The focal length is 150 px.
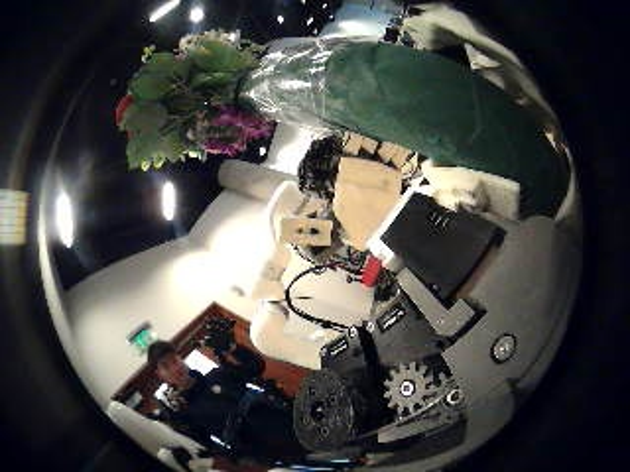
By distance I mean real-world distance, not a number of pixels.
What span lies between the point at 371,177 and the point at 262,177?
313.7 centimetres

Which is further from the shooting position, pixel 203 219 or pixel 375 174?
pixel 203 219

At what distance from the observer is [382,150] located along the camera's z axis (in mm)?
174

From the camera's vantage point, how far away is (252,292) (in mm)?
359

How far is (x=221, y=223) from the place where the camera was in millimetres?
2756

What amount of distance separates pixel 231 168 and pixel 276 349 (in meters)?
3.66

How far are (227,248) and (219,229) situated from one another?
529 millimetres

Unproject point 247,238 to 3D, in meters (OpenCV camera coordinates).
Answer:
(-1.147, 0.115, 2.582)

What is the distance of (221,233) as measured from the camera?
2628mm

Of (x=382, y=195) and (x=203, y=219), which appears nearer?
(x=382, y=195)

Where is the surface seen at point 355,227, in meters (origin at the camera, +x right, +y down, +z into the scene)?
(0.055, -0.007, 0.177)

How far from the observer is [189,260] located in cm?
197.4

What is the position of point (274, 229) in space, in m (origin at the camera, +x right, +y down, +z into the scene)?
(-0.085, -0.008, 0.352)

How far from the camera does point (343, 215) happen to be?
0.571 ft

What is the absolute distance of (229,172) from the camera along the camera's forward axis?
9.921ft

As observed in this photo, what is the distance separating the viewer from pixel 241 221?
2.80 meters

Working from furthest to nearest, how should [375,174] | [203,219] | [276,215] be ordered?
[203,219] → [276,215] → [375,174]

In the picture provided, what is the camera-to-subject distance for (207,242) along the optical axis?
249.9 cm

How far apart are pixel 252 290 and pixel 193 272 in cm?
219.0

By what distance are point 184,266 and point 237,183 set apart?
2.06 metres

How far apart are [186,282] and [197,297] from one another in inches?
13.41

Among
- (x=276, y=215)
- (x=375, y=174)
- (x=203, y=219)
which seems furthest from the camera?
(x=203, y=219)
